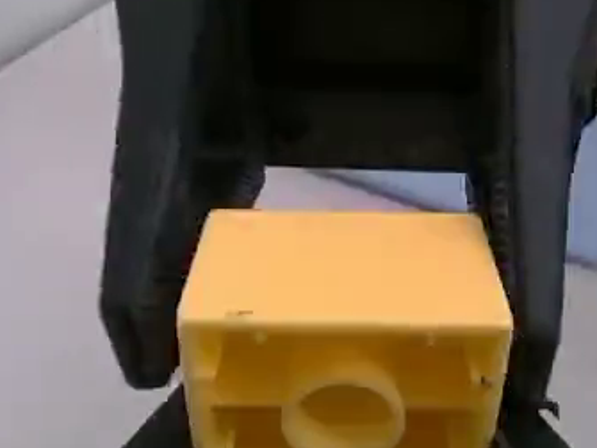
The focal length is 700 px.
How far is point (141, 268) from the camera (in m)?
0.07
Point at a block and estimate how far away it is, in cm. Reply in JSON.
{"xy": [346, 275], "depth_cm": 7.3}
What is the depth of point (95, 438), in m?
0.35
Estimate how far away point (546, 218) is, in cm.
7.6
